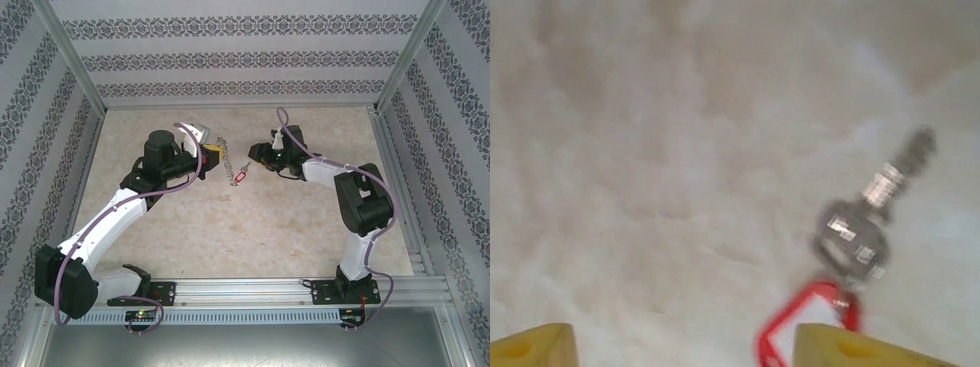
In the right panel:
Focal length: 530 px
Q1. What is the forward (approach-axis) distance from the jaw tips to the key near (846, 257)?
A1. 6.5 centimetres

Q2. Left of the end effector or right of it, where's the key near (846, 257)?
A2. right

